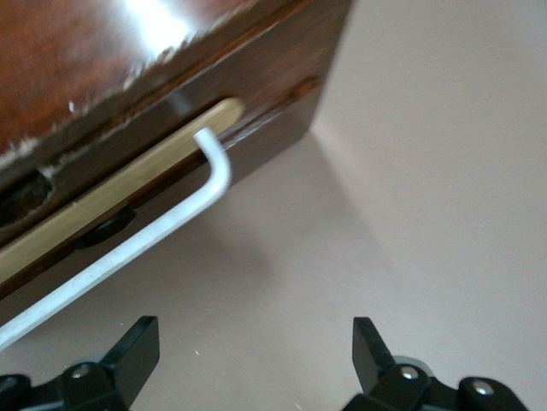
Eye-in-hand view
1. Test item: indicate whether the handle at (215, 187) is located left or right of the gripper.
Left
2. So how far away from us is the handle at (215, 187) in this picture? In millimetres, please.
Approximately 155 millimetres
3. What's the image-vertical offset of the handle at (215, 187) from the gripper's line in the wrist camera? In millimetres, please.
73 millimetres up
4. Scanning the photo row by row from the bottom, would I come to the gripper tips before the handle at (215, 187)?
Yes
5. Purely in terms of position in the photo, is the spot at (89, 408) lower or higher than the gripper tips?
Lower
